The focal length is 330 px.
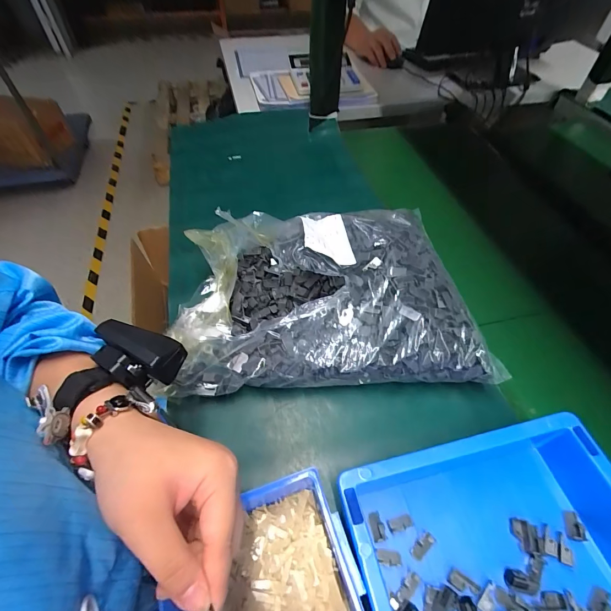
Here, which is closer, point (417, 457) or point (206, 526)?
point (206, 526)

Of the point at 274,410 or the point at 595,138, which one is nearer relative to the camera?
the point at 274,410

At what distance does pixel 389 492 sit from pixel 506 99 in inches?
40.15

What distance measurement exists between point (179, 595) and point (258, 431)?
17.8cm

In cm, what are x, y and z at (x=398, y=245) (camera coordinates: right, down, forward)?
(10.5, -6.8, 37.3)

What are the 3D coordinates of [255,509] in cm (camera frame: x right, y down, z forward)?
(-4.4, 17.7, 28.8)

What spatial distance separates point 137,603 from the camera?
237 mm

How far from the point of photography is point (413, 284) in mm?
350

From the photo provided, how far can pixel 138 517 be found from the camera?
0.175 metres

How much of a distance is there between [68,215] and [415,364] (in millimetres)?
1878

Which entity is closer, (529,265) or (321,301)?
(321,301)

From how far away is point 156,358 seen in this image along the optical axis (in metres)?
0.243

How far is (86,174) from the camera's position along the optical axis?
1.783 meters

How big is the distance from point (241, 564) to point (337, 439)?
13.4 centimetres

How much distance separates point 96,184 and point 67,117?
43.2cm

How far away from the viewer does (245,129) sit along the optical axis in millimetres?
735

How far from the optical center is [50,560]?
168 millimetres

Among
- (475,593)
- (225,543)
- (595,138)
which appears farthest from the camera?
(595,138)

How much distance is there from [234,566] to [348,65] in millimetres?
961

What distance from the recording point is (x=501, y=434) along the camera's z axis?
0.271m

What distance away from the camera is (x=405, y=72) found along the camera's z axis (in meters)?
0.915

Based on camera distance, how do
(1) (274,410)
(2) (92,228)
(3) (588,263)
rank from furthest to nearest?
(2) (92,228), (3) (588,263), (1) (274,410)

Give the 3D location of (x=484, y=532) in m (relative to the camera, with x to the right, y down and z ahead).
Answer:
(0.149, 0.188, 0.276)
